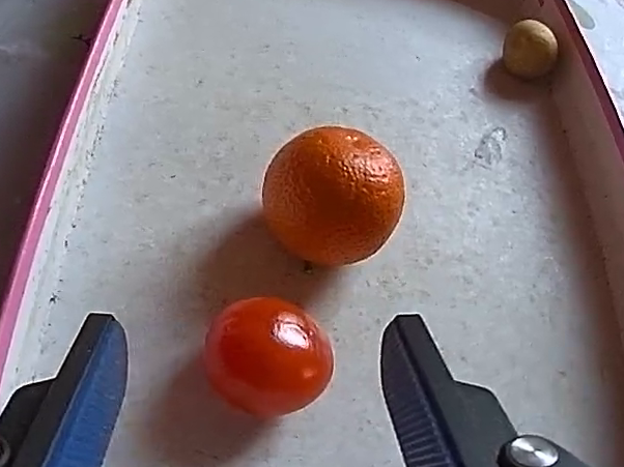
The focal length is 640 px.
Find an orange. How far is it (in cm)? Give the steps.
Pixel: (335, 195)
Edges: (272, 157), (391, 236)
Span in the image = √((391 − 272)² + (236 − 157)²) = 143 px
True span ≈ 3.8 cm
Depth = focal length × true span / span in the image = 640 × 3.8 / 143 = 17.0 cm
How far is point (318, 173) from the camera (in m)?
0.162
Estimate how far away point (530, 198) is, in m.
0.219
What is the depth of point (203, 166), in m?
0.200
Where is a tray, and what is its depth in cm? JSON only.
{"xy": [102, 48], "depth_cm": 19.2}
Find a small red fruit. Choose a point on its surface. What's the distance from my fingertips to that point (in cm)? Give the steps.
Where the fingertips would meet: pixel (250, 325), depth ≈ 13.1 cm
Small red fruit: pixel (270, 355), depth ≈ 13.9 cm
Ahead = object depth − fingertip depth = 13.9 − 13.1 = 0.8 cm
Right of the fingertips ≈ 0.4 cm
Down from the fingertips ≈ 0.9 cm
Straight-line distance = √(ahead² + right² + down²) = √(0.8² + 0.4² + 0.9²) = 1.3 cm
